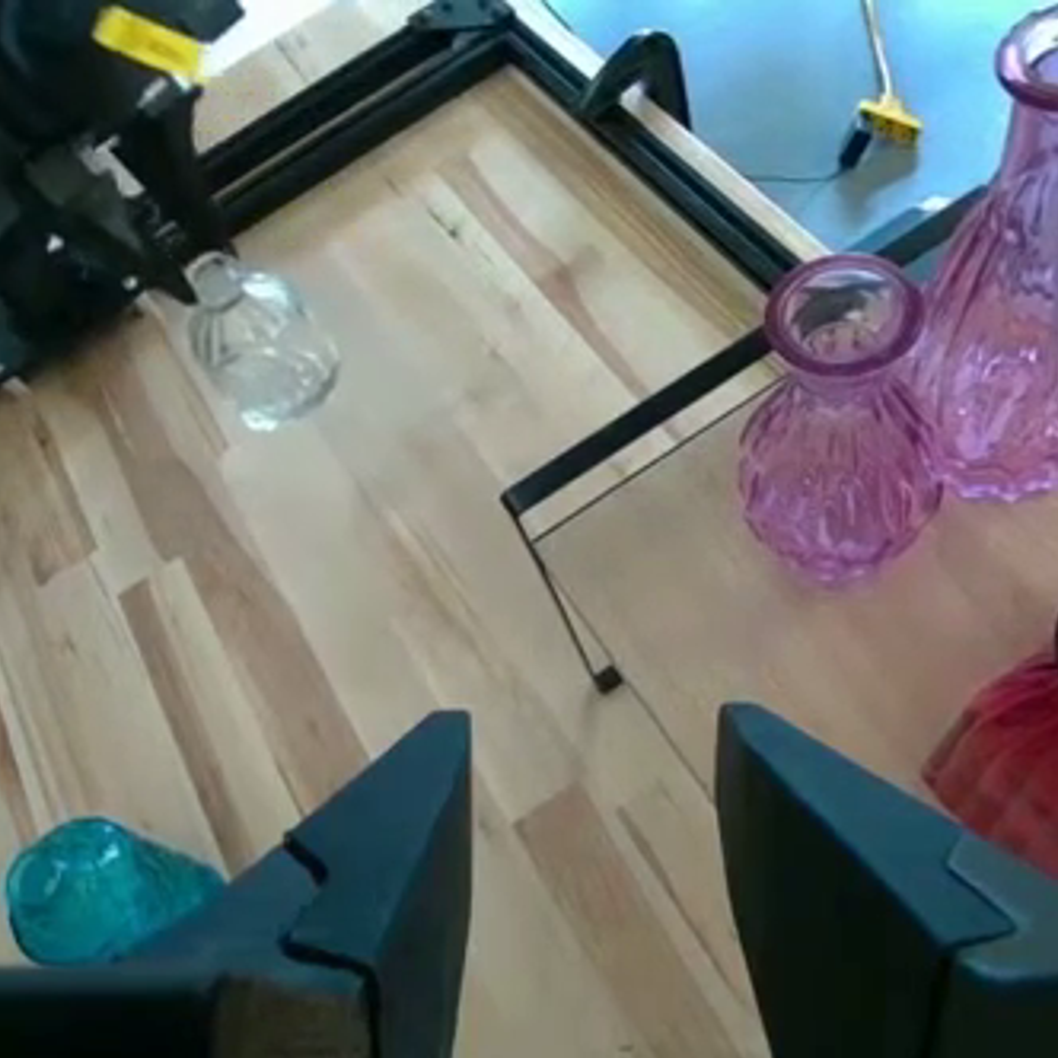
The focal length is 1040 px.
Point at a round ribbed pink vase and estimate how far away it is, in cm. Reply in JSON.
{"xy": [836, 463], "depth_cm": 29.3}
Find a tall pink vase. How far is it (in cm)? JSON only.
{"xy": [1021, 361], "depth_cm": 29.3}
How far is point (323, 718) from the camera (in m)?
0.534
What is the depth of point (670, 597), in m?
0.353
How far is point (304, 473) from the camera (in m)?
0.613
